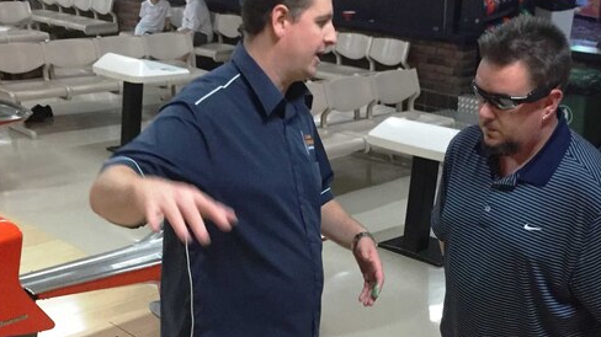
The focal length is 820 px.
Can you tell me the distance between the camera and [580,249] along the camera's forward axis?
1.66 m

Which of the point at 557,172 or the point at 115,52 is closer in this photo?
the point at 557,172

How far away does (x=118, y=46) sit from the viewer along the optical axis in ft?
26.8

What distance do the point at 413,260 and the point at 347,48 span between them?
12.3 feet

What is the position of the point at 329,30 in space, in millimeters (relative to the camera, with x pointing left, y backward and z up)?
(-66, -1846, 311)

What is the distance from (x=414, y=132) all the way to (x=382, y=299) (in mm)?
1134

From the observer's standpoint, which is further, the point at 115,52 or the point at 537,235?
the point at 115,52

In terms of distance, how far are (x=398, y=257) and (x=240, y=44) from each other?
134 inches

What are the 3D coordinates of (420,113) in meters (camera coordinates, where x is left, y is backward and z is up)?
(-0.98, -6.66, 0.45)

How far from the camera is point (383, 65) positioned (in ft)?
26.8

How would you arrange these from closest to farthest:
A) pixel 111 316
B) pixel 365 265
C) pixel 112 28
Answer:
pixel 365 265 → pixel 111 316 → pixel 112 28

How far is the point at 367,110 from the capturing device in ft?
22.3

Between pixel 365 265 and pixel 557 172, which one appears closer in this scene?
pixel 557 172

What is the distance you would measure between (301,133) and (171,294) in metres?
0.46

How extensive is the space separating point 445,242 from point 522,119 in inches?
17.7

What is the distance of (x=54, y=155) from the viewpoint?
7191 mm

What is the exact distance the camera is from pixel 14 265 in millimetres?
3306

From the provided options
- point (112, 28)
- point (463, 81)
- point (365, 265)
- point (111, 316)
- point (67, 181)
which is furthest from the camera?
point (112, 28)

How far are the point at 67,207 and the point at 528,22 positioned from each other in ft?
15.4

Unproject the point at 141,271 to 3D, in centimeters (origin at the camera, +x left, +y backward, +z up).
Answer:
(75, -395, -48)

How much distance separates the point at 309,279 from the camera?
72.3 inches

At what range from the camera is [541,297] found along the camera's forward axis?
1734 millimetres

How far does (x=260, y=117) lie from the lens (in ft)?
5.77
